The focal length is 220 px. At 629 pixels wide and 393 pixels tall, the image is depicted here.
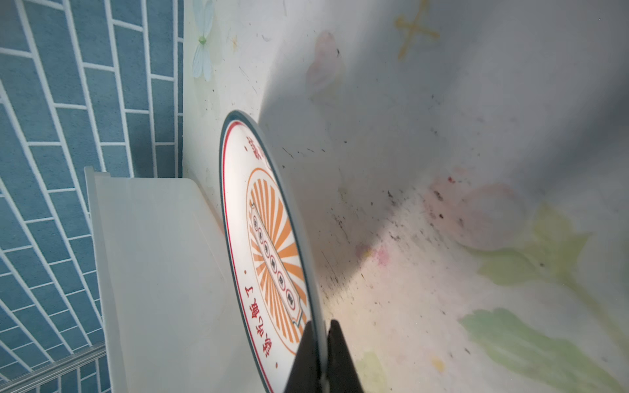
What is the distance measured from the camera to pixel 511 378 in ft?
0.347

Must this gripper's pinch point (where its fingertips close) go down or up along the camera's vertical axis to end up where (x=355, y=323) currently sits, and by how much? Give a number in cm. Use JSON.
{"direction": "down", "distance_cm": 3.8}

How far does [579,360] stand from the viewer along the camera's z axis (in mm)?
88

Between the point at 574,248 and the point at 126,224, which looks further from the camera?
the point at 126,224

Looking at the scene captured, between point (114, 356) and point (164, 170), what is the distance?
41.2 cm

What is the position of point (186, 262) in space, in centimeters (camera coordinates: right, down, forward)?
(-17.1, 7.0, 28.6)

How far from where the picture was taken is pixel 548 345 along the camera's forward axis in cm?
9.4

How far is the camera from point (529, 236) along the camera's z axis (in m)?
0.093

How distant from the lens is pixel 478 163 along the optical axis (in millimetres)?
102

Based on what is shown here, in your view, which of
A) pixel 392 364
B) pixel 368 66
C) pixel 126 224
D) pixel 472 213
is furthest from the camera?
pixel 126 224

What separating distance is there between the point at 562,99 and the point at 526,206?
0.127 feet

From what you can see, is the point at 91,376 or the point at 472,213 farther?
the point at 91,376

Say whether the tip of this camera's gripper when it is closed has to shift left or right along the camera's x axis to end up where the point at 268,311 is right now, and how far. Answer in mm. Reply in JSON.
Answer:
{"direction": "left", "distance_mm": 37}

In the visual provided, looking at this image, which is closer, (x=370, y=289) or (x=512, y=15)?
(x=512, y=15)

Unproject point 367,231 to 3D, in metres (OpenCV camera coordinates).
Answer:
(0.034, 0.017, 0.154)

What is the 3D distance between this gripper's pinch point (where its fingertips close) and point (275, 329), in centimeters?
7.5

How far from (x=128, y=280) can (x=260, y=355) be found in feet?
0.573

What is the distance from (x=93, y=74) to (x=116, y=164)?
0.521ft

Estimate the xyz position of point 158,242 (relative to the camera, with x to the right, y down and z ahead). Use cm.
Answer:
(-20.8, 4.6, 28.5)

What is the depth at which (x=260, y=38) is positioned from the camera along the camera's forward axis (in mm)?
211

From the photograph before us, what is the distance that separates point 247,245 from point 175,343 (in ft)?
0.416

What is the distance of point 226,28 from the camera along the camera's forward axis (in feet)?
0.839

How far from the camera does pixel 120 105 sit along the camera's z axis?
386 mm

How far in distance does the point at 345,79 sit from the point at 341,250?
116mm

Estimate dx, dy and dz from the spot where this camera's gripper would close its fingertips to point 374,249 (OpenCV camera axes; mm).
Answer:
(39, -22, 58)

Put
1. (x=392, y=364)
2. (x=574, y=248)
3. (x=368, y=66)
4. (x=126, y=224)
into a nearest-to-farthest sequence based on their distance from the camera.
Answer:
(x=574, y=248) < (x=368, y=66) < (x=392, y=364) < (x=126, y=224)

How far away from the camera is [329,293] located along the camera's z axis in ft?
0.645
